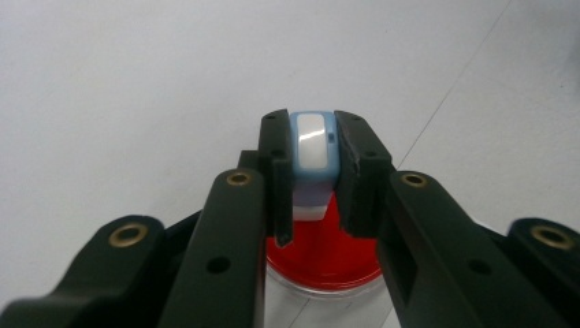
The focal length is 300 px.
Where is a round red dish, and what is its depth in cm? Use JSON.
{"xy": [327, 263], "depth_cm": 12.7}
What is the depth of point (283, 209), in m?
0.09
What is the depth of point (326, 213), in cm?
13.6
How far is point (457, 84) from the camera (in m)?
0.19
